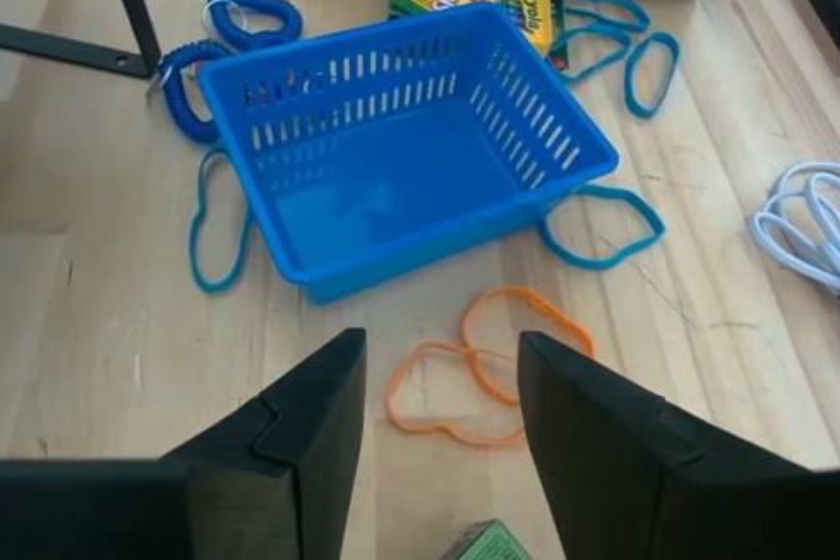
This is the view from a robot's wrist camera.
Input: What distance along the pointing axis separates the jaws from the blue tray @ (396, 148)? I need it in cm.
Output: About 20.3 cm.
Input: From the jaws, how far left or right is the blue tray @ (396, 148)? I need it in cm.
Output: 1.3 cm to the left.
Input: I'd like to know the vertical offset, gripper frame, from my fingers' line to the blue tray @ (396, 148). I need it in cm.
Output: 0.5 cm up.
